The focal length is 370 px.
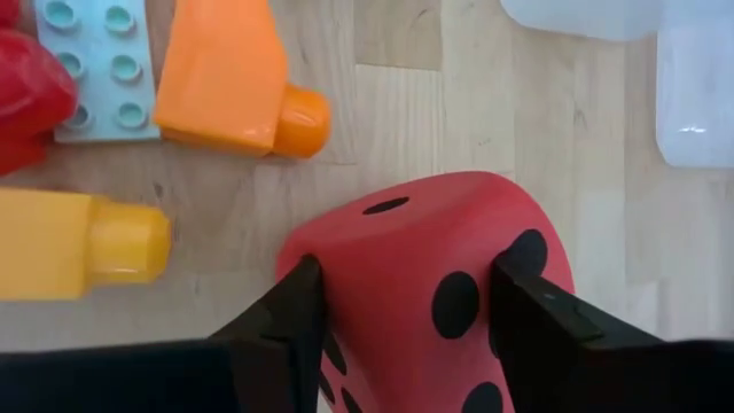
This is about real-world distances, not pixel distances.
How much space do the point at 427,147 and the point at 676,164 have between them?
0.175 m

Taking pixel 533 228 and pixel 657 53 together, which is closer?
pixel 533 228

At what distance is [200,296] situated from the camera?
5.46 inches

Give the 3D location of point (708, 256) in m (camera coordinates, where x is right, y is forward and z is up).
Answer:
(0.228, 0.248, -0.032)

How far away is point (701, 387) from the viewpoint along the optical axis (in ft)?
0.141

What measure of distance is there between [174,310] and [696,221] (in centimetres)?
30.6

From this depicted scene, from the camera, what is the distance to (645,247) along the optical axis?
0.738 ft

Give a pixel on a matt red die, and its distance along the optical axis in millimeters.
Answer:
[436,288], 83 millimeters

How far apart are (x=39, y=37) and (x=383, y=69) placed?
11.5cm

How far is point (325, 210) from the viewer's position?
0.152 m

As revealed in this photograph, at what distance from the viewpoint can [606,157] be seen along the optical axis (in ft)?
0.675

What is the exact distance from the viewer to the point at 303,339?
72 mm

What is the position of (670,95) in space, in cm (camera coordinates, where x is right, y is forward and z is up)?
(17.9, 21.9, 6.8)

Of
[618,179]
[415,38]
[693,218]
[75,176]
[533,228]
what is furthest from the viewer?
[693,218]

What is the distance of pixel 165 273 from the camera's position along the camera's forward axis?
0.134m

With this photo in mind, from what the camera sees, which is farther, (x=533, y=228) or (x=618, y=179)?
(x=618, y=179)

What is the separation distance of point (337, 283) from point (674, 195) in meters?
0.245

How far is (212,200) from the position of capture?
137 mm
